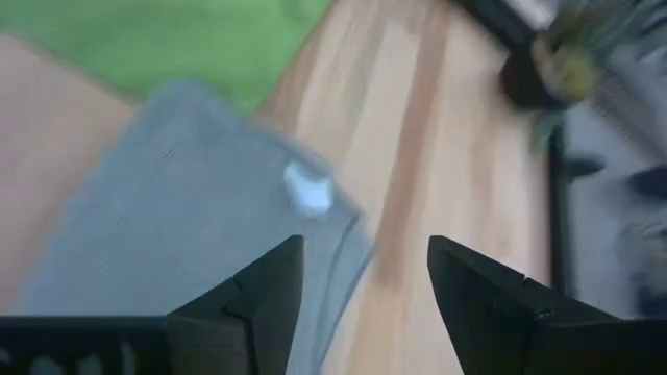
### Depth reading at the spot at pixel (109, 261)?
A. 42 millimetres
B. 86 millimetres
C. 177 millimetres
C

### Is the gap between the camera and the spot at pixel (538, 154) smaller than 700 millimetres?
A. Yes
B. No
A

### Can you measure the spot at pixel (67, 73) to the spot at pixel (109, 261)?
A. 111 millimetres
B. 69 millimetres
A

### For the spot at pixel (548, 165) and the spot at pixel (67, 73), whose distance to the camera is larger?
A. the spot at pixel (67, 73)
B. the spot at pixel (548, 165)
B

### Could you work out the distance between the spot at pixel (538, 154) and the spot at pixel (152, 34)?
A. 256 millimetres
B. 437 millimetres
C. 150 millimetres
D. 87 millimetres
B

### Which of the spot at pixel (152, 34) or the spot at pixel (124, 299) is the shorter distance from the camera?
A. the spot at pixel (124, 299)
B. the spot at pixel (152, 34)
A

